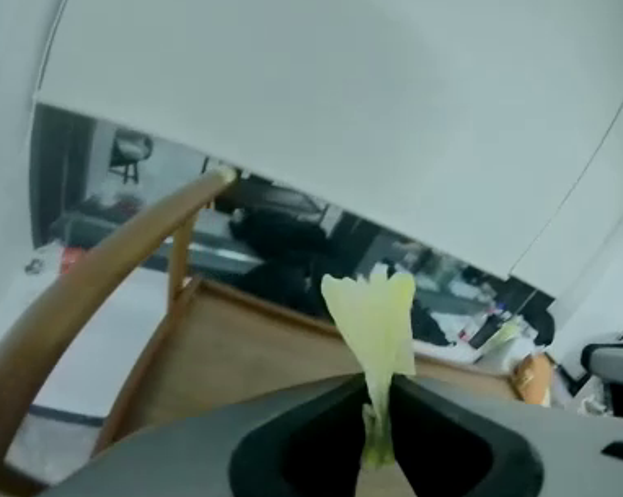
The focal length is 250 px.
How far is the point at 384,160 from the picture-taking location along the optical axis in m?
0.526

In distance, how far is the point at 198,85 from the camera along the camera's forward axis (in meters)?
0.378

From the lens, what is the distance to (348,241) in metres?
0.841

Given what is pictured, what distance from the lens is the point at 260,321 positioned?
30.9 cm

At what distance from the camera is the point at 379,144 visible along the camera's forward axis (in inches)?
19.73

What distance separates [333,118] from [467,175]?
428 mm

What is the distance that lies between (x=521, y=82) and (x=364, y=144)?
516mm

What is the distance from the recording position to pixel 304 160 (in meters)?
0.492

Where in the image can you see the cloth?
(374, 325)

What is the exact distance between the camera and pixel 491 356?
932mm

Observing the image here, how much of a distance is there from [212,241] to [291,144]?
467 mm

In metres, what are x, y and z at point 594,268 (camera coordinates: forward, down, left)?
(1.510, 0.182, -2.904)

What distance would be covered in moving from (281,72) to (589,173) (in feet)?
4.904

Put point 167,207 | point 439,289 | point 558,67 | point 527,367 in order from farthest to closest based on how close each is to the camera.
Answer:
point 439,289
point 527,367
point 558,67
point 167,207

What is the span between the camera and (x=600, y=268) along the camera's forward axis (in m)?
1.467

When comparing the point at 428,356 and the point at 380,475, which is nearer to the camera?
the point at 380,475

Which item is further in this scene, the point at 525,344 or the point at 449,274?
the point at 449,274

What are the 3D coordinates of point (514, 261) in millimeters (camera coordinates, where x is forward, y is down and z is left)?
(938, 58, -978)
